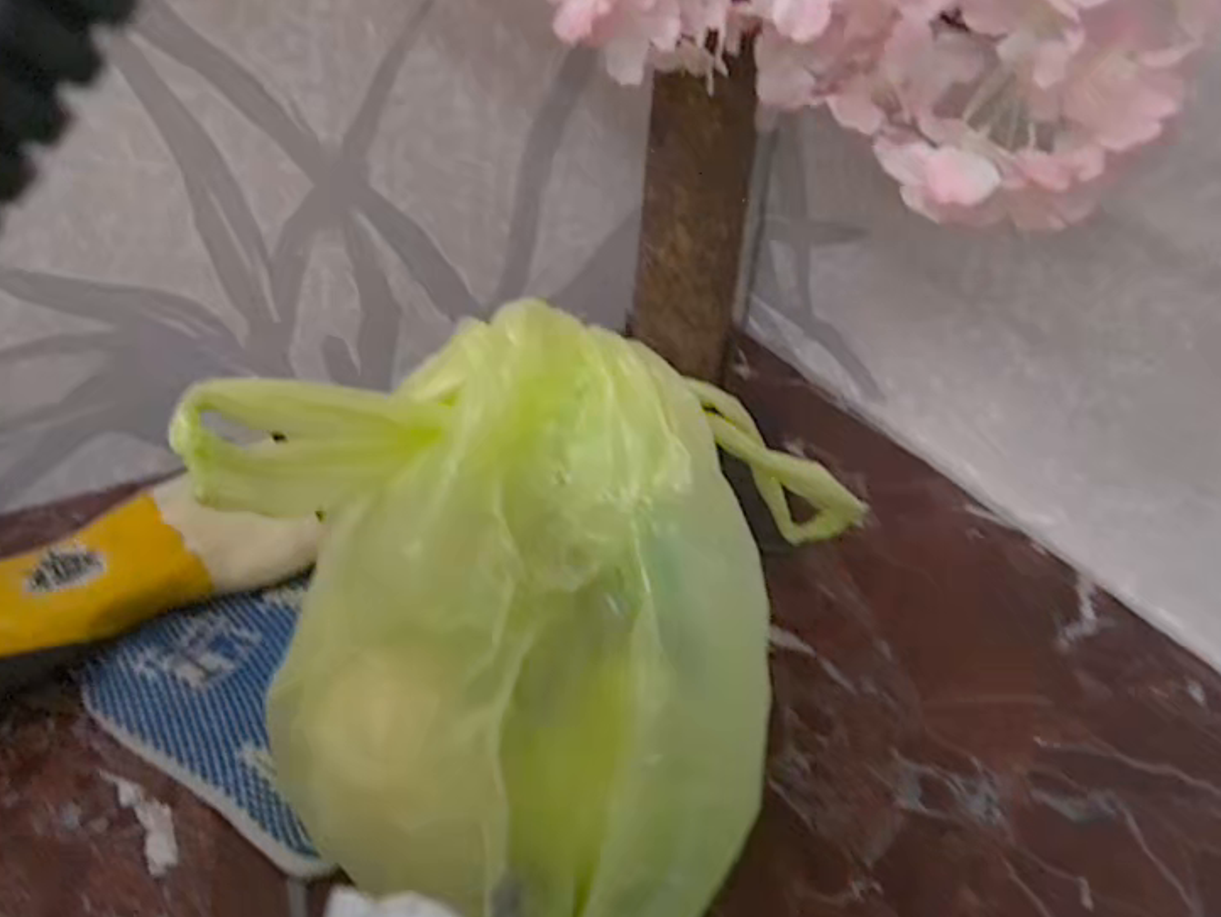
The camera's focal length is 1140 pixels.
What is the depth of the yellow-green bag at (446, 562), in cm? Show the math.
True span ≈ 21.0 cm
Edge pixels: (218, 380), (756, 809)
Span in the image = √((756 − 218)² + (809 − 380)²) = 688 px
Distance = focal length × true span / span in the image = 1140 × 21.0 / 688 = 34.8 cm
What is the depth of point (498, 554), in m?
0.365
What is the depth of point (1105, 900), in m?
0.431
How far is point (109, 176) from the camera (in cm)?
63.1
